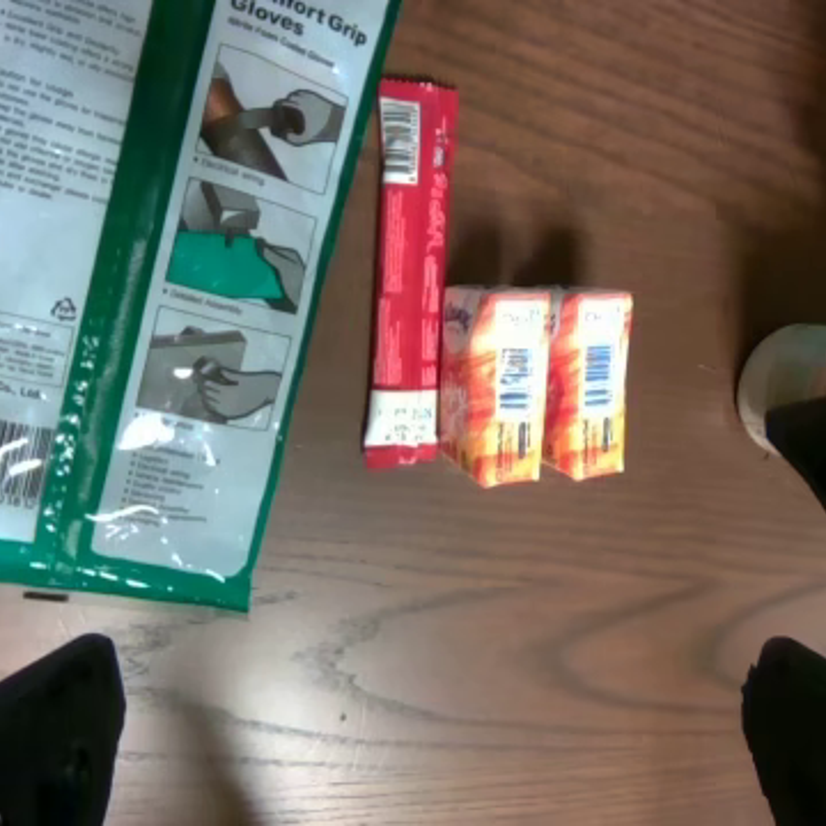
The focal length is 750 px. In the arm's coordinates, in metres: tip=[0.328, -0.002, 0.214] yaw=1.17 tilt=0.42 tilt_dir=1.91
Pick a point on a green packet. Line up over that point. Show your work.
Green packet: pixel (159, 122)
Where the gripper would land: (257, 409)
Gap right in the picture: about -0.031 m
Gap up in the picture: about 0.104 m
Picture right, in the arm's axes = (cos(yaw), sin(yaw)) = (cos(1.17), sin(1.17)) = (0.390, 0.921)
Picture up, in the arm's axes = (-sin(yaw), cos(yaw)) = (-0.921, 0.390)
Move = gap right * picture right + gap up * picture up = -0.031 * (0.390, 0.921) + 0.104 * (-0.921, 0.390) = (-0.108, 0.012) m
Target = tip + move = (0.328, -0.002) + (-0.108, 0.012) = (0.220, 0.010) m
Distance to move = sqrt((-0.108)^2 + 0.012^2) = 0.109 m
Already lined up (within 0.02 m)? 0.109 >= 0.02, so no
